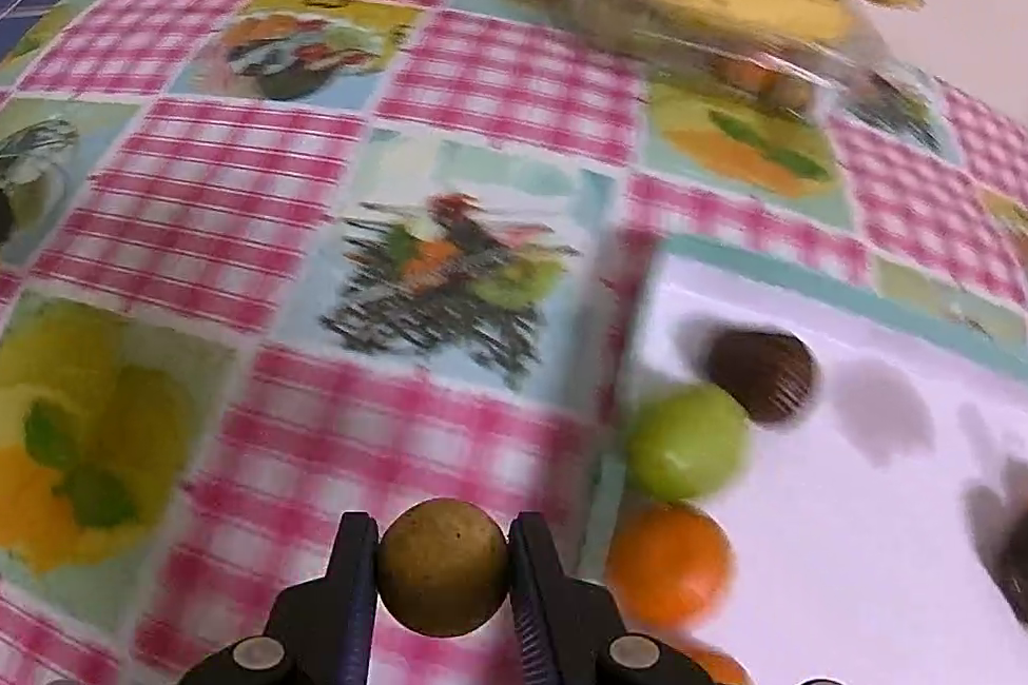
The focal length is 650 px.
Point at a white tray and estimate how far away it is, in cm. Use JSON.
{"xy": [893, 486], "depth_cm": 19.3}
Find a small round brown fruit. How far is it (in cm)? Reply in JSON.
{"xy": [445, 567], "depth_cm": 10.8}
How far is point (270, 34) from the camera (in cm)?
31.5
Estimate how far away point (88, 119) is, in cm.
28.7
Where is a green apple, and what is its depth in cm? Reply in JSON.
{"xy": [687, 441], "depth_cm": 16.3}
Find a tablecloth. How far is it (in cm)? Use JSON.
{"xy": [271, 233], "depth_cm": 24.8}
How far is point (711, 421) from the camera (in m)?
0.17
